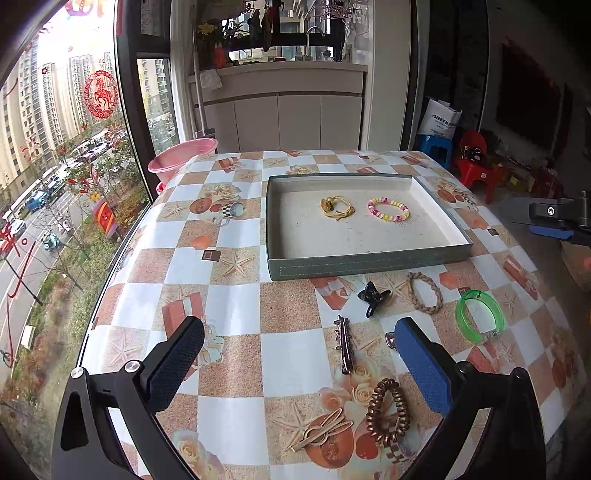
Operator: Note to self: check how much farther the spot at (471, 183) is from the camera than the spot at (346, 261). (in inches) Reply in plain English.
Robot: I'd say 46.2 inches.
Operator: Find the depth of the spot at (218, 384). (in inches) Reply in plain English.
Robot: Roughly 7.1 inches.
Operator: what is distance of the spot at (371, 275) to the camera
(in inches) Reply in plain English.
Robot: Estimated at 10.7 inches.
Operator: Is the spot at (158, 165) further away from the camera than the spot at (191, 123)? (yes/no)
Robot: No.
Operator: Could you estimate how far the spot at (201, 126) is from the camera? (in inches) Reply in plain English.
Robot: It's roughly 50.0 inches from the lens.
